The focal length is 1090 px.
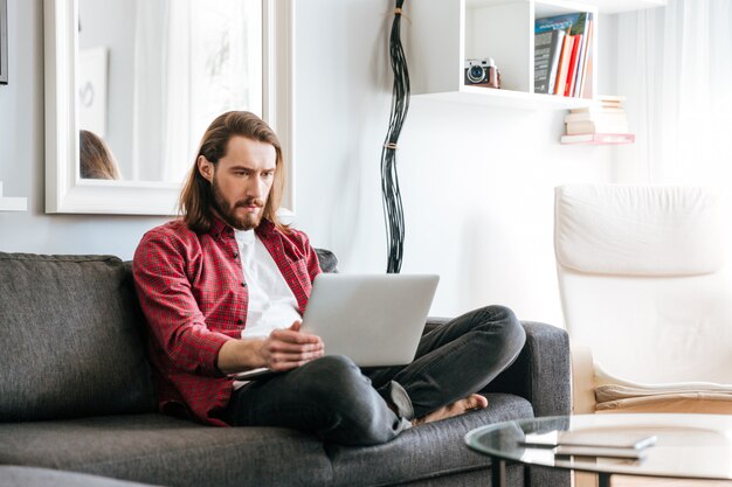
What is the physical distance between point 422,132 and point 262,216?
1086 mm

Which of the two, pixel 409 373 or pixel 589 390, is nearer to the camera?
pixel 409 373

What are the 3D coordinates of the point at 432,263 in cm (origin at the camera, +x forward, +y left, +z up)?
(369, -22, -7)

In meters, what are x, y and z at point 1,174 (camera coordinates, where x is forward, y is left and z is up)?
(2.60, 0.87, 0.16)

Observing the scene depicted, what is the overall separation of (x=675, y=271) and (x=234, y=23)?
5.57 feet

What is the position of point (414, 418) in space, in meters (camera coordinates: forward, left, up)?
(2.45, -0.11, -0.39)

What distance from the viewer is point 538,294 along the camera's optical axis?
409 centimetres

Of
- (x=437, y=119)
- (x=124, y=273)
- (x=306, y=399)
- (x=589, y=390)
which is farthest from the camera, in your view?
(x=437, y=119)

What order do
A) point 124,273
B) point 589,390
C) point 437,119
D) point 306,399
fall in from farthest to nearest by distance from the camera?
point 437,119
point 589,390
point 124,273
point 306,399

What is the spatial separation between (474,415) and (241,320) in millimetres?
575

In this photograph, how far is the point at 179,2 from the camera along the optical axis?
9.71ft

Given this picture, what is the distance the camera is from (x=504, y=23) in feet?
12.1

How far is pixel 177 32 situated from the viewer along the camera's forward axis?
2.96 meters

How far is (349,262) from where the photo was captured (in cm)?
345

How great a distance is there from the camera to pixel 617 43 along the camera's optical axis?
4355mm

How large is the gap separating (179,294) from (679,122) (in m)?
2.47

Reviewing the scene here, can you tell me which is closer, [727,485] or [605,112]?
[727,485]

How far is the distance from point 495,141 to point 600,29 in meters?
0.80

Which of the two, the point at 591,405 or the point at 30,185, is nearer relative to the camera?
the point at 30,185

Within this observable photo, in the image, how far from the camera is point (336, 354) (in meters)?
2.19

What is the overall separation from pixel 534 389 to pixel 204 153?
3.27 feet

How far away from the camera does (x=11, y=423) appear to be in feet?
7.27

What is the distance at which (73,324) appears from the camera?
2338 mm
